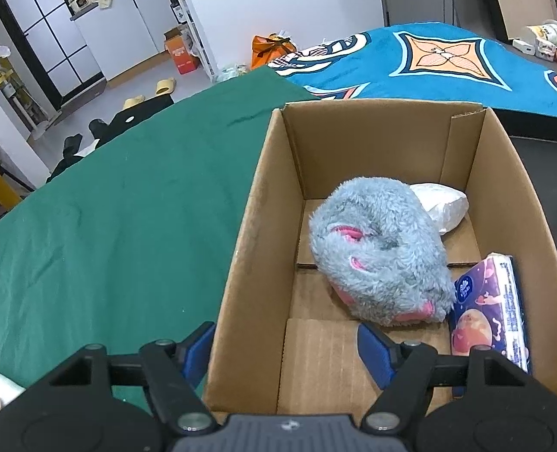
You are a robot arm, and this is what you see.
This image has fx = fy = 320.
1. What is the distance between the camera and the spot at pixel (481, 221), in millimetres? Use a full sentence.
Along the camera's viewing axis, the spot at pixel (481, 221) is 195 millimetres out.
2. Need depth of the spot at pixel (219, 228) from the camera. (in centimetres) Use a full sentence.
The estimated depth of the spot at pixel (219, 228) from the camera is 30 centimetres.
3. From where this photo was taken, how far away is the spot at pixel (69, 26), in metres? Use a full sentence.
From the lens, the spot at pixel (69, 26) is about 1.94 metres away.
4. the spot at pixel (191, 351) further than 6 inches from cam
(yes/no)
no
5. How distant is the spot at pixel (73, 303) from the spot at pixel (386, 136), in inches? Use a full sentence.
Going straight from the spot at pixel (386, 136) to the spot at pixel (73, 303) covers 14 inches.
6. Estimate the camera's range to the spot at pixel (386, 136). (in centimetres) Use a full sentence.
The spot at pixel (386, 136) has a depth from the camera of 21 centimetres.
